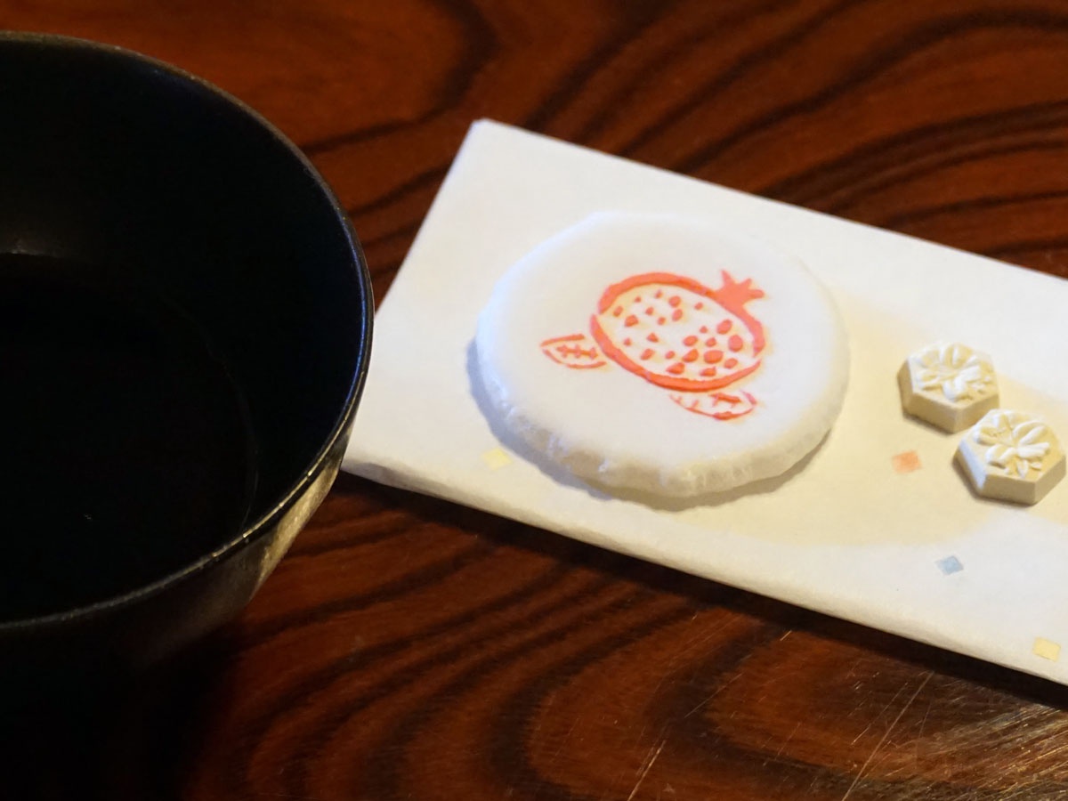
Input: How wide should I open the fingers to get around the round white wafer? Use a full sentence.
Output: The estimated width of the round white wafer is 70 millimeters.
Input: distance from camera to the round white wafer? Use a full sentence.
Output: The camera sees the round white wafer at a depth of 306 millimeters.
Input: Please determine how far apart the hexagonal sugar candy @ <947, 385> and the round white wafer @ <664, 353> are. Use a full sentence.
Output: Going straight from the hexagonal sugar candy @ <947, 385> to the round white wafer @ <664, 353> covers 53 millimeters.
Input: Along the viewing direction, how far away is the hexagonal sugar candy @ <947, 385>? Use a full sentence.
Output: Relative to the camera, the hexagonal sugar candy @ <947, 385> sits at a depth of 300 millimeters.
